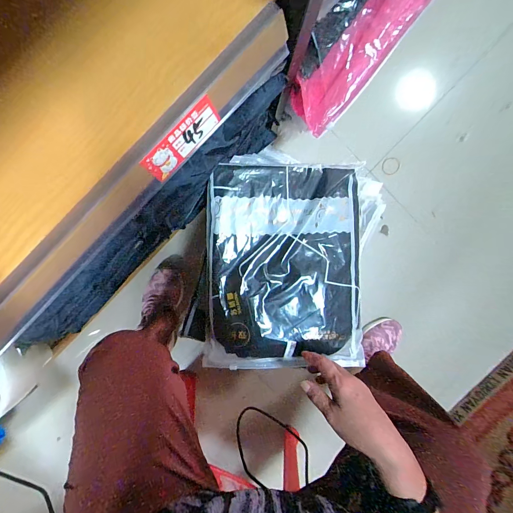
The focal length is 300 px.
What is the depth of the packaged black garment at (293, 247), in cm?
49.8
